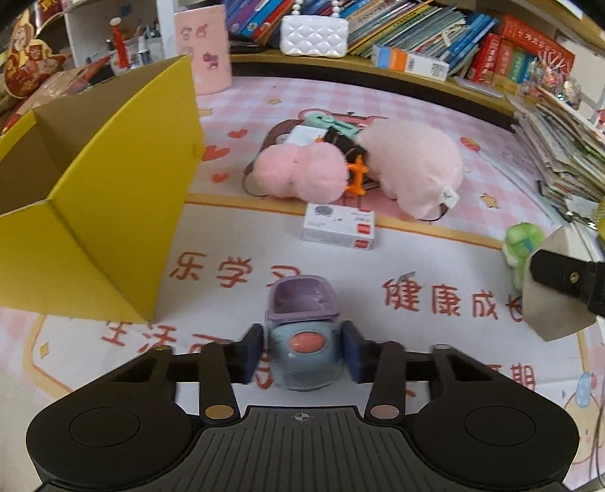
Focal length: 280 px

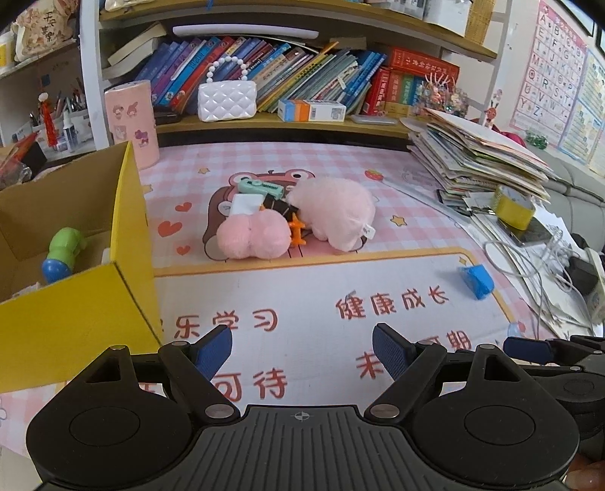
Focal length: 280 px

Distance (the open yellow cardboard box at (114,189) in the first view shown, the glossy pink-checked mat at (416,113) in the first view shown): 443 millimeters
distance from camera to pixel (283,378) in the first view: 127 millimeters
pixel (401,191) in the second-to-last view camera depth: 225 millimeters
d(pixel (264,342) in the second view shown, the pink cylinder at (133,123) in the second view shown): 429 millimeters
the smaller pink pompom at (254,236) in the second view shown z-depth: 284 millimeters
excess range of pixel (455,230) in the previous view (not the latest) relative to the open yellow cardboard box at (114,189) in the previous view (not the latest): 110 millimeters
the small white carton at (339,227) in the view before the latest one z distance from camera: 213 millimeters
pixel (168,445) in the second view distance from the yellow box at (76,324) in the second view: 165 millimeters
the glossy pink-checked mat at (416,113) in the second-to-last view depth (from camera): 393 millimeters
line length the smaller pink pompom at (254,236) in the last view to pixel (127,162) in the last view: 155 millimeters
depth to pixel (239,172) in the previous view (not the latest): 273 millimeters
